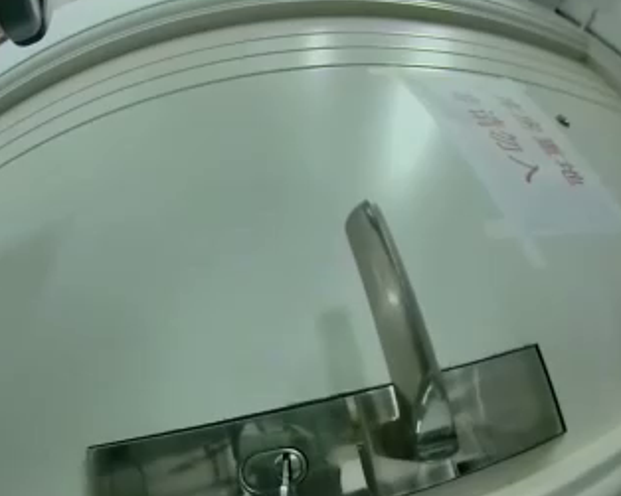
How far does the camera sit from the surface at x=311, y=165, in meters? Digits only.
0.298
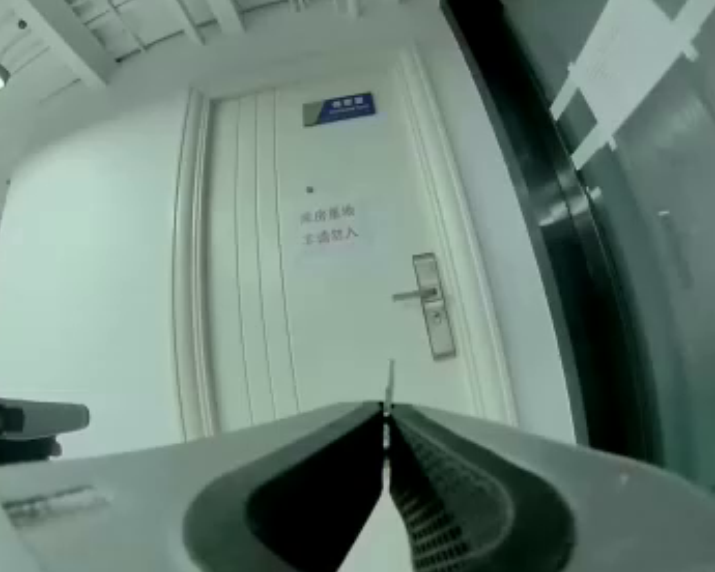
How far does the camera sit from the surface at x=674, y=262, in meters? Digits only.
0.482
